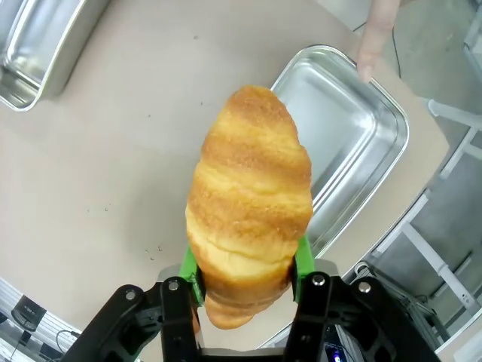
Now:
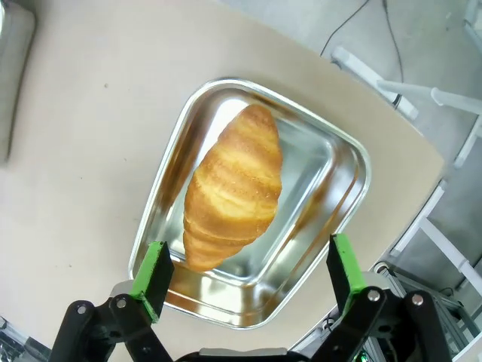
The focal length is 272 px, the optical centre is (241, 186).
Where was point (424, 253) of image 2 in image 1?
[404, 256]
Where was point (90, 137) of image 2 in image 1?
[170, 82]
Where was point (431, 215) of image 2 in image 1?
[414, 221]
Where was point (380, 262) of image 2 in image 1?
[361, 262]
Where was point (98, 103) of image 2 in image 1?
[185, 53]
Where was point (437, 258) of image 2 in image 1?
[416, 262]
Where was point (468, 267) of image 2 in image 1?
[447, 271]
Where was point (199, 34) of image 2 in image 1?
[285, 15]
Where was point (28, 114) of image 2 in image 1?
[102, 52]
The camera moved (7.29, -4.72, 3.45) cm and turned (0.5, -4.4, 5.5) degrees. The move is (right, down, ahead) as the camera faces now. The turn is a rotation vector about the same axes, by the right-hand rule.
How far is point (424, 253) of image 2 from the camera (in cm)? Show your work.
In image 1: (404, 256)
Lens distortion: too large to triangulate
Depth by eye ≈ 136.0 cm
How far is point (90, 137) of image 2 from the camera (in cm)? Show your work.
In image 1: (170, 82)
Lens distortion: too large to triangulate
Depth by eye ≈ 20.8 cm
